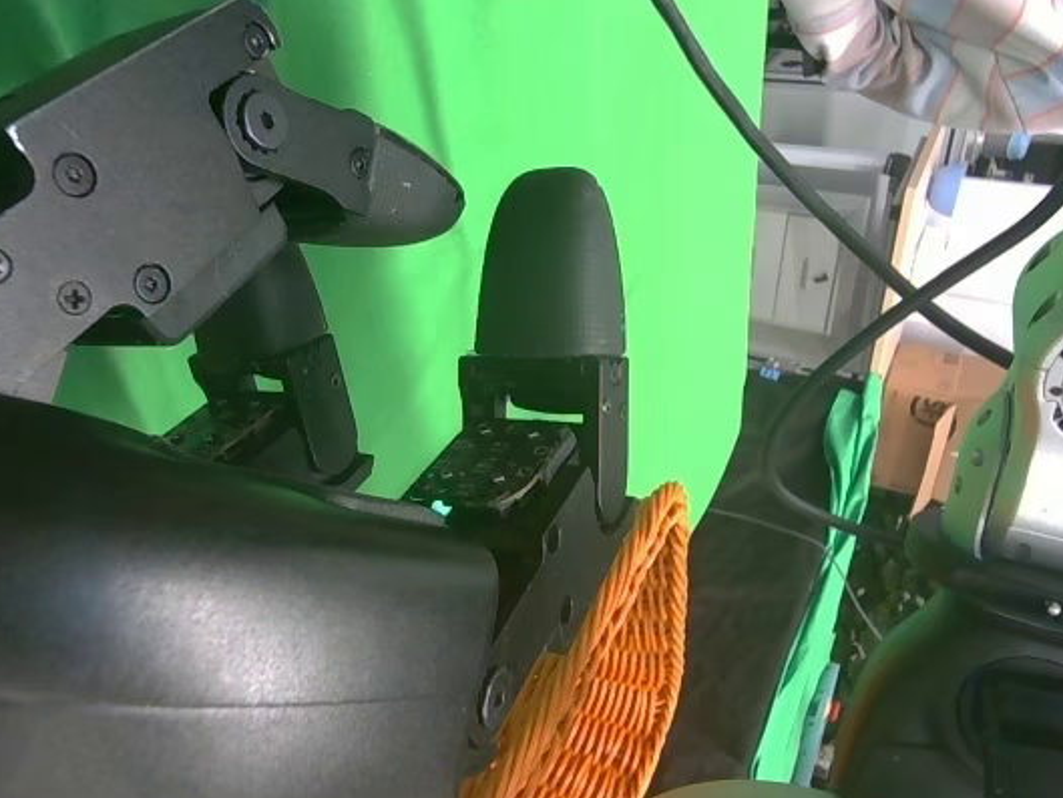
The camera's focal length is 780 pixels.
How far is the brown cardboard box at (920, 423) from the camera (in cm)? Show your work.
Actual span ≈ 41.8 cm
Edges: (889, 488), (954, 355)
Apparent span = √((954 - 889)² + (488 - 355)²) = 148 px
Distance from the camera = focal length × actual span / apparent span = 780 × 41.8 / 148 = 220.3 cm
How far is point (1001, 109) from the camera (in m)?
0.858
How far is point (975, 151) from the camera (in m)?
2.344
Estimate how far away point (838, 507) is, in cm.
107.3
